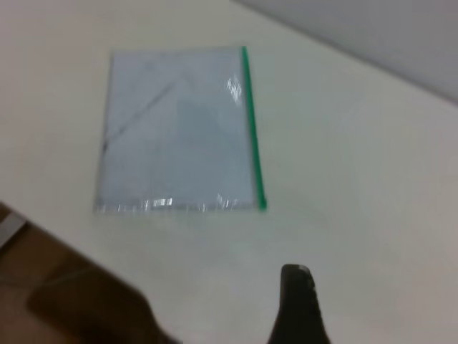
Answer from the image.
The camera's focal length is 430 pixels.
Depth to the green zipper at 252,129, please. 27.2 in
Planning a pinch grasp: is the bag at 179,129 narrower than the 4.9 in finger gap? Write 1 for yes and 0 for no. 0
